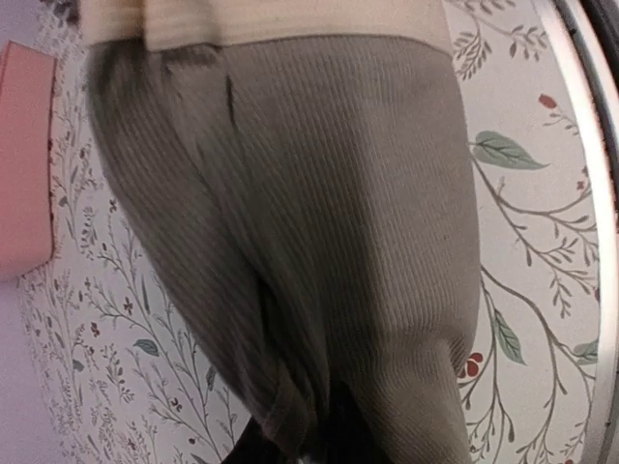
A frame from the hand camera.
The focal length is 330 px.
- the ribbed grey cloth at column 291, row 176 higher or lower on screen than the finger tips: higher
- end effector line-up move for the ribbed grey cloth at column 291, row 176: left by 5 millimetres / up by 60 millimetres
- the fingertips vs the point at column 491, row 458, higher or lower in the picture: higher
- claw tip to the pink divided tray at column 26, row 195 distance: 375 millimetres
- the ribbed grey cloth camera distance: 95 millimetres
